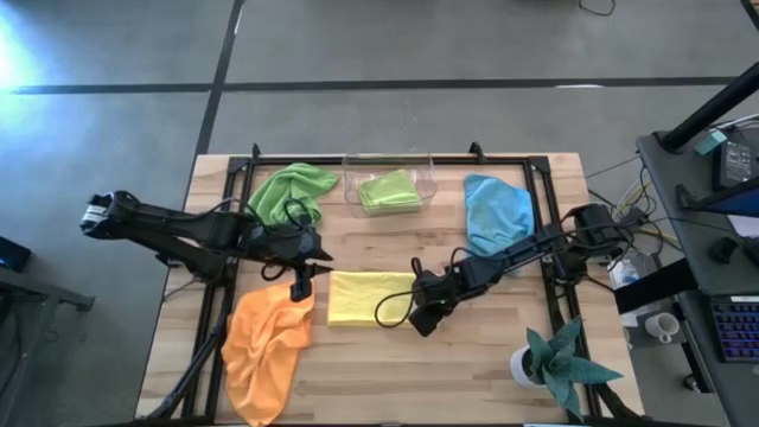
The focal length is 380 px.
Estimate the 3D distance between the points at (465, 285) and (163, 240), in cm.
65.4
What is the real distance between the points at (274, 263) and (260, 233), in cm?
11.7
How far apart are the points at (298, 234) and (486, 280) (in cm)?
39.0
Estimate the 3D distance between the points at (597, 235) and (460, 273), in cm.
26.7
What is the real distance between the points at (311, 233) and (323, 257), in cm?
12.1
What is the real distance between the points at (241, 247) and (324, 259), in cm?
21.8
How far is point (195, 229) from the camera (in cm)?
66.9
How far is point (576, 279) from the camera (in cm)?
90.2
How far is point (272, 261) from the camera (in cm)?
73.8
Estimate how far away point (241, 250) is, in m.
0.68
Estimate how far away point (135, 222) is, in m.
0.66
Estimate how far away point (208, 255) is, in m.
0.89
